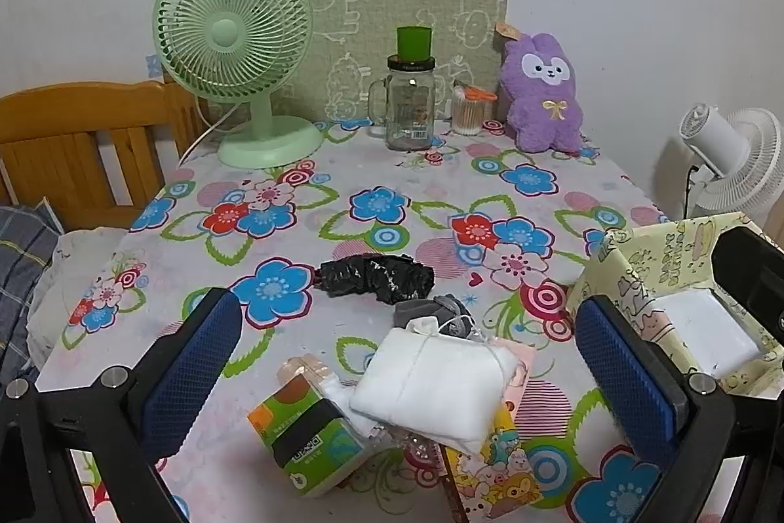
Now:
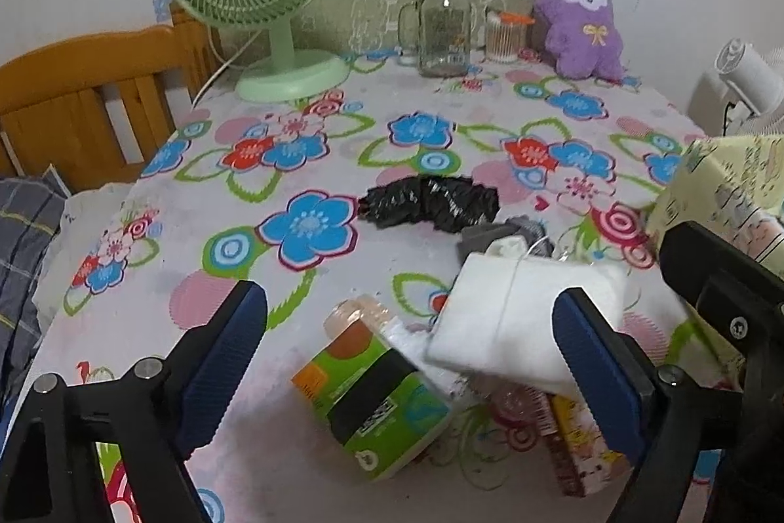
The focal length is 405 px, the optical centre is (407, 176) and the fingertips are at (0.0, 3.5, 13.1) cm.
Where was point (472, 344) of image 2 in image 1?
[383, 401]
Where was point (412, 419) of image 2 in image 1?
[333, 453]
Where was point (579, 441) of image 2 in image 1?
[465, 484]
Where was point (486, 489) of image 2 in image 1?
[393, 514]
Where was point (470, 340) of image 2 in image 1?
[382, 397]
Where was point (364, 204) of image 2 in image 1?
[318, 276]
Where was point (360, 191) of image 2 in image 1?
[316, 263]
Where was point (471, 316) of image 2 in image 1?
[384, 379]
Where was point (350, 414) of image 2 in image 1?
[288, 445]
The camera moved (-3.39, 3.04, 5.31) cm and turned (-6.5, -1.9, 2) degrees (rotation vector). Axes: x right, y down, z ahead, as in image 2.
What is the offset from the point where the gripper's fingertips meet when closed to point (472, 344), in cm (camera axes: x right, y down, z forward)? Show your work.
In image 1: (383, 401)
Lens distortion: too large to triangulate
Depth ≈ 17.3 cm
Right of the camera ≈ 3.0 cm
Down from the camera ≈ 7.7 cm
Offset = (right, down, depth) - fingertips = (3.0, 7.7, 17.3) - (0.0, 3.5, 13.1) = (3.0, 4.2, 4.2) cm
If I closed now, would that point be between the fingertips? no
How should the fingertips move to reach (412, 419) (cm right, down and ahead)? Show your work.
In image 1: (333, 453)
Lens distortion: too large to triangulate
Depth ≈ 16.0 cm
Right of the camera ≈ 0.2 cm
Down from the camera ≈ 11.0 cm
Offset = (right, down, depth) - fingertips = (0.2, 11.0, 16.0) - (0.0, 3.5, 13.1) = (0.2, 7.5, 2.9) cm
If I closed now, would that point be between the fingertips? no
